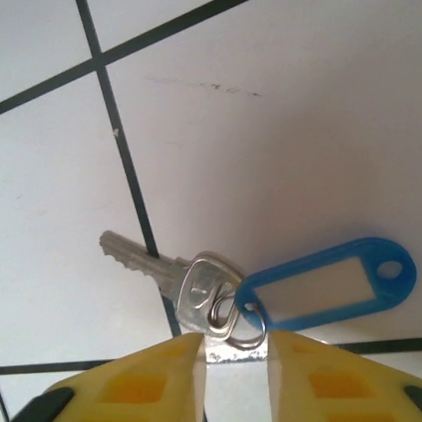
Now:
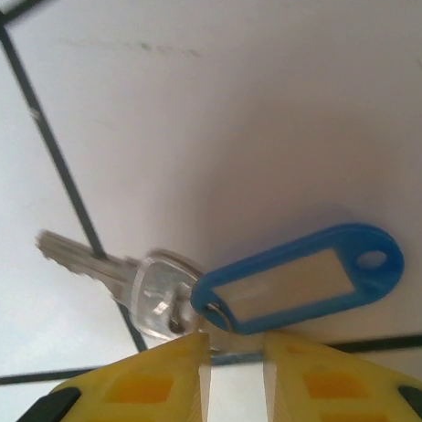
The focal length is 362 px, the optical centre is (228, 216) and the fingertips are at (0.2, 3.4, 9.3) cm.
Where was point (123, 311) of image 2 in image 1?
[166, 304]
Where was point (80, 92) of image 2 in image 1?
[156, 118]
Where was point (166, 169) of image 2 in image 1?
[221, 183]
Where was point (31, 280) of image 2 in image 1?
[88, 274]
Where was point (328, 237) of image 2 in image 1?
[354, 247]
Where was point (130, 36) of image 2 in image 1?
[204, 79]
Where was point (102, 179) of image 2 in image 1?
[165, 189]
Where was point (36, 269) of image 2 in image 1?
[94, 264]
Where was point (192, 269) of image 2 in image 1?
[235, 270]
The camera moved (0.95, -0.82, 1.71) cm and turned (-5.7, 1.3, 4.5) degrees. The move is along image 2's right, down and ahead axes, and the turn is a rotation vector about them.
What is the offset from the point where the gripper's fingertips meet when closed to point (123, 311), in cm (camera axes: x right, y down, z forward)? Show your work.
Same point in image 1: (166, 304)
Lens distortion: small
With the camera's turn undone = (166, 304) rotated by (5.7, -1.3, -4.5) degrees = (164, 272)
Parallax in x = 164 - 123 = 41 px
Pixels from centre = 164 - 228 = -64 px
Depth = (focal length × move right - pixels from centre × move ahead) / parallax = (362 × 0.95 - (-64) × 1.71) / 41 = (343.9 - (-109.44)) / 41 = 453.34 / 41 = 11.1 cm
Right of the camera = (x - centre x) × depth / focal length = (123 - 228) × 11.1 / 362 = -3.2 cm
Down from the camera = (y - centre y) × depth / focal length = (311 - 216) × 11.1 / 362 = 2.9 cm
From the fingertips = (right, down, depth) - fingertips = (-3.2, 2.9, 11.1) - (0.2, 3.4, 9.3) = (-3.4, -0.5, 1.8) cm
If I closed now, would that point be between the fingertips? no
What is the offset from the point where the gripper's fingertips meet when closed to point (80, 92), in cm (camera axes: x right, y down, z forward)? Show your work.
Same point in image 1: (156, 118)
Lens distortion: small
With the camera's turn undone = (156, 118) rotated by (5.7, -1.3, -4.5) degrees = (136, 84)
Parallax in x = 136 - 80 = 56 px
Pixels from centre = 136 - 228 = -92 px
Depth = (focal length × move right - pixels from centre × move ahead) / parallax = (362 × 0.95 - (-92) × 1.71) / 56 = (343.9 - (-157.32)) / 56 = 501.22 / 56 = 9.0 cm
Right of the camera = (x - centre x) × depth / focal length = (80 - 228) × 9.0 / 362 = -3.7 cm
Down from the camera = (y - centre y) × depth / focal length = (92 - 216) × 9.0 / 362 = -3.1 cm
From the fingertips = (right, down, depth) - fingertips = (-3.7, -3.1, 9.0) - (0.2, 3.4, 9.3) = (-3.9, -6.5, -0.3) cm
If I closed now, would that point be between the fingertips? no
